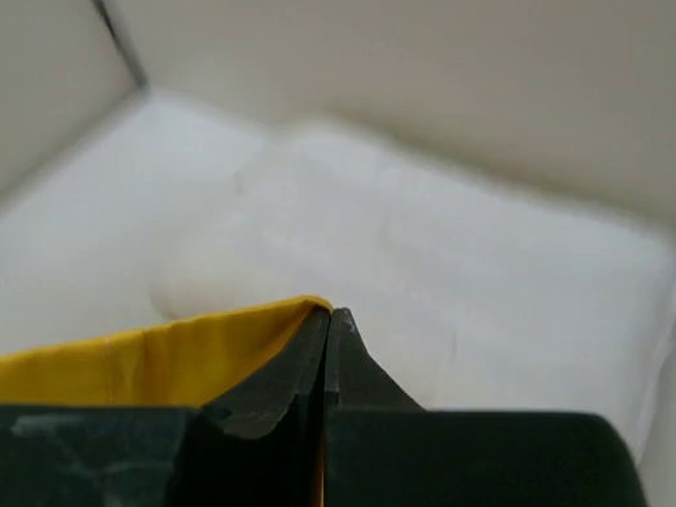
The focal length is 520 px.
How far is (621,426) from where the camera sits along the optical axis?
46.8 centimetres

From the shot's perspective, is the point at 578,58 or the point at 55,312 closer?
the point at 578,58

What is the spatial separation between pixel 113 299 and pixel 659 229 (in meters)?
0.700

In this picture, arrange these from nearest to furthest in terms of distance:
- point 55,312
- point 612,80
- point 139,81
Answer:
1. point 612,80
2. point 55,312
3. point 139,81

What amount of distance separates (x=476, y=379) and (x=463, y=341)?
0.045 metres

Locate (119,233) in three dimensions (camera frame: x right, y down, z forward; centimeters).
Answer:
(-33.8, -3.0, 80.2)

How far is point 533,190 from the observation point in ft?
2.075

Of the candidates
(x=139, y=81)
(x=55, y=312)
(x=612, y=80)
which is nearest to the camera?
(x=612, y=80)

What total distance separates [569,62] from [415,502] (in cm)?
55.5

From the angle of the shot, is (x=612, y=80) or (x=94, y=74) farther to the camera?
(x=94, y=74)

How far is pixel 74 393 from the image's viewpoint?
0.487 ft

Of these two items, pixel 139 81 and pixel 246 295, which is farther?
pixel 139 81

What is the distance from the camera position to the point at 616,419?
1.538ft

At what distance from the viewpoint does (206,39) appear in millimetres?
761

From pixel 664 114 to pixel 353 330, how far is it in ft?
1.641

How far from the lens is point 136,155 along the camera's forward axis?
934mm

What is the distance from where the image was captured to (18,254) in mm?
788

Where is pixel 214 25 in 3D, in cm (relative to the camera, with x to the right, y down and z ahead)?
(-17.5, -32.3, 72.9)

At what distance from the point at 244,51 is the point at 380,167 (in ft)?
0.840

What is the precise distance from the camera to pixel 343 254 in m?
0.615

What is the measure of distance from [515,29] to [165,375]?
19.25 inches

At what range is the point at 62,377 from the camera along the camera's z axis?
0.487ft

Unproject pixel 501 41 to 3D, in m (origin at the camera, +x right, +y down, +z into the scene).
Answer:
(0.167, -0.217, 0.519)
